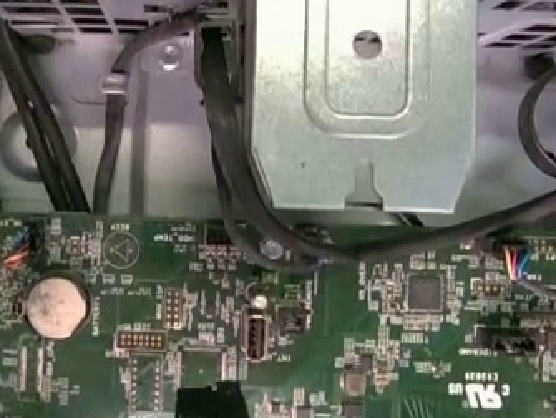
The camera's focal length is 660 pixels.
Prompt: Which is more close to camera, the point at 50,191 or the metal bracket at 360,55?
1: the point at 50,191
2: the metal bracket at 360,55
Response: 2

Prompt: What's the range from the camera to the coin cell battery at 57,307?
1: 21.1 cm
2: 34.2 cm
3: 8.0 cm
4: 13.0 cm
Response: 1

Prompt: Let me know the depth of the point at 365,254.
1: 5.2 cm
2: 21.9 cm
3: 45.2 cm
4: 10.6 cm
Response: 2

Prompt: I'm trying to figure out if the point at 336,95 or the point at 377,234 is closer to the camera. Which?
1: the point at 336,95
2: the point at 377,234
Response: 1

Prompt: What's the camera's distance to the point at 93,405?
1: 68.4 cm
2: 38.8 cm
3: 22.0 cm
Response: 3

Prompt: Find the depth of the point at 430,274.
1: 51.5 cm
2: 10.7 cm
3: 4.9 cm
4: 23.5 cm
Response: 4

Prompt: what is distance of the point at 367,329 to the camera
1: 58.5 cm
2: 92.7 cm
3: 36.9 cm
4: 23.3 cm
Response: 4

